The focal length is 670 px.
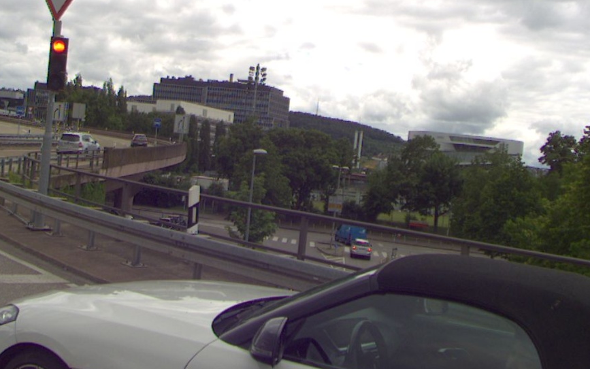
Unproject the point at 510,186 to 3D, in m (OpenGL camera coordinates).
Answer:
(16.72, -0.17, -54.37)

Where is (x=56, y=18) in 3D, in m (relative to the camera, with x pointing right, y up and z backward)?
(-4.21, 2.83, -11.50)

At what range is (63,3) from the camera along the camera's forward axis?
11.6 metres

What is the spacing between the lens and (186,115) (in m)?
72.2

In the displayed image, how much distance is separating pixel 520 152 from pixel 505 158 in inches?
274

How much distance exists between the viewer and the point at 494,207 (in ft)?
175

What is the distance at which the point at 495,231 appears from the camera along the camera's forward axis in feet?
176

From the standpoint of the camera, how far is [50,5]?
11433mm

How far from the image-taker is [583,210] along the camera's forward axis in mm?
24099

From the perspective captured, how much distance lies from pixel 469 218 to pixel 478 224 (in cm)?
921

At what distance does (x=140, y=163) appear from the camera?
41.8 m

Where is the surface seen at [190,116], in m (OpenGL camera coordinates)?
(-11.44, 7.16, -72.22)

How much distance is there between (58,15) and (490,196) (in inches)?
1902

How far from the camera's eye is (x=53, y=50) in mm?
11207

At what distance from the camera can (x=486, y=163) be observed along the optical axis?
209 feet
